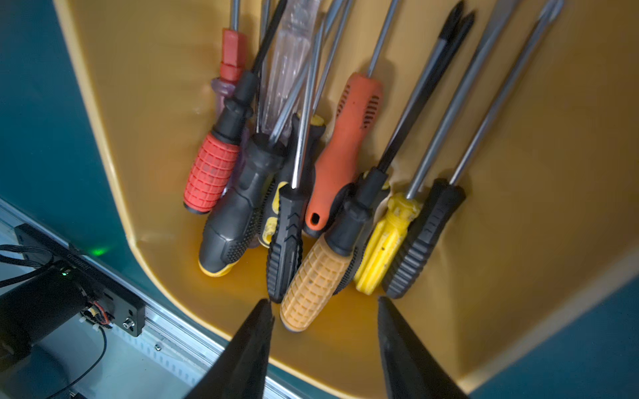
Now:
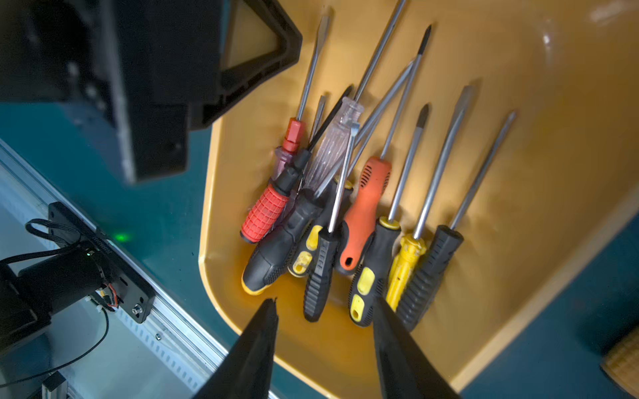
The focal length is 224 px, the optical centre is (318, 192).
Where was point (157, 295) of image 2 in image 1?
[147, 305]
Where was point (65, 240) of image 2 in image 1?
[40, 263]
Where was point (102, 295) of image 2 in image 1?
[94, 314]
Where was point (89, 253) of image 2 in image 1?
[65, 273]
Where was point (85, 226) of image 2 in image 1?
[57, 245]
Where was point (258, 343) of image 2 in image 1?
on the gripper
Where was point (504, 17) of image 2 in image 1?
out of view
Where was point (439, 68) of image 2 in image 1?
out of view
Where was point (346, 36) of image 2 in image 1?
out of view
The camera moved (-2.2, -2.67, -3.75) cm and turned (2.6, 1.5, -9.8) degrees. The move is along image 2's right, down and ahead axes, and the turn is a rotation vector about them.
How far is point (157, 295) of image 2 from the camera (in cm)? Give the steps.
In image 1: (147, 305)
Lens distortion: small, but non-square pixels can throw off triangulation
Estimated depth ≈ 30.3 cm
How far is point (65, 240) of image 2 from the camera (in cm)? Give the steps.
In image 1: (40, 263)
Lens distortion: small
Without the rotation = (40, 263) rotated by (-2.6, -1.5, 9.8) degrees = (12, 226)
Disparity in x = 12 - 65 = -53 px
Pixels from centre = 12 - 318 = -306 px
Depth = (focal length * move right - pixels from centre * move ahead) / disparity = (224 * (-2.2) - (-306) * (-3.75)) / (-53) = (-492.8 - 1147.5) / (-53) = -1640.3 / (-53) = 30.9 cm
